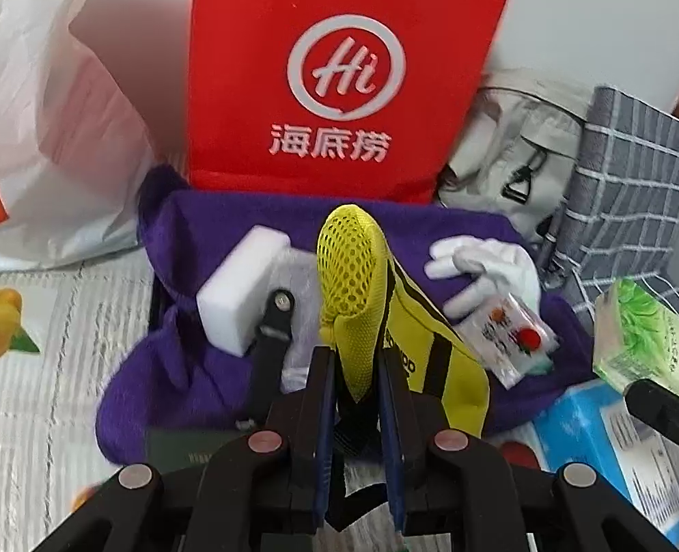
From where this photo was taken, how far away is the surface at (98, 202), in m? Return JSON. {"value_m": 0.264}
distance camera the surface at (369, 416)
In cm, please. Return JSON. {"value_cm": 11.5}
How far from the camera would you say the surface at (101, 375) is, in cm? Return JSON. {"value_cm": 25.0}
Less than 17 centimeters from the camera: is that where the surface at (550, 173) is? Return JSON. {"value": false}
